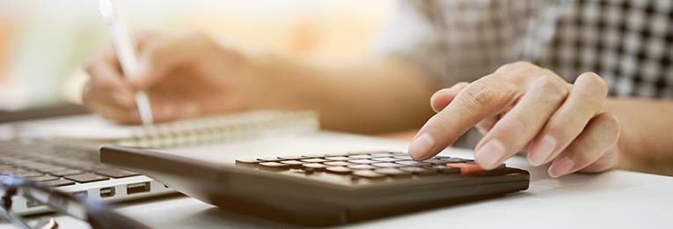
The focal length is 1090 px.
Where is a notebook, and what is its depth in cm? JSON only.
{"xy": [186, 129], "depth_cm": 67.8}
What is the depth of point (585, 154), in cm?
47.5
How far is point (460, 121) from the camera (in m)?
0.47
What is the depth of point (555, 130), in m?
0.46
